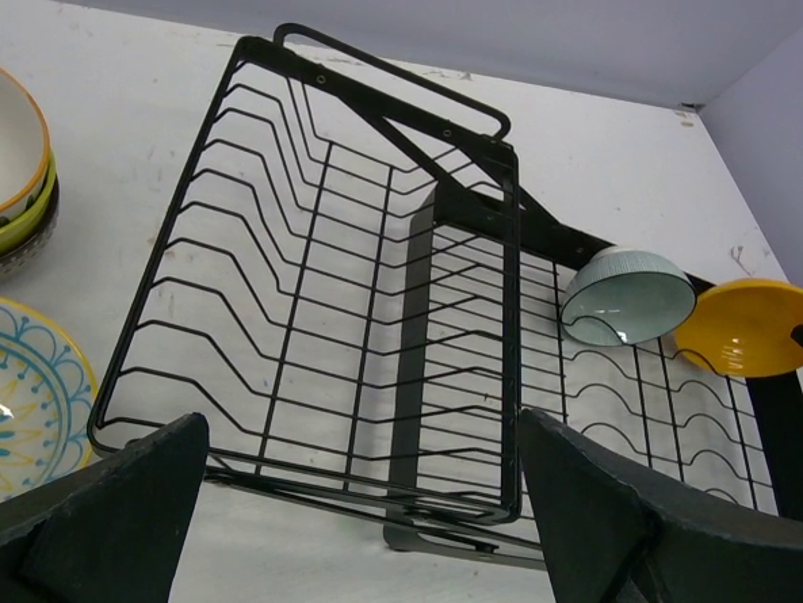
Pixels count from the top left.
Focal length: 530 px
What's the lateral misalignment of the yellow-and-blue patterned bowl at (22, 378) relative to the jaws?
left by 18.4 centimeters
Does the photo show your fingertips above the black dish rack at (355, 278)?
no
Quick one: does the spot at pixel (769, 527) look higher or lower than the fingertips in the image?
lower
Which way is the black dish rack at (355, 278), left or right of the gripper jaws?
left
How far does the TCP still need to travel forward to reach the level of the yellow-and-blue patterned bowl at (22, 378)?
8.2 centimeters
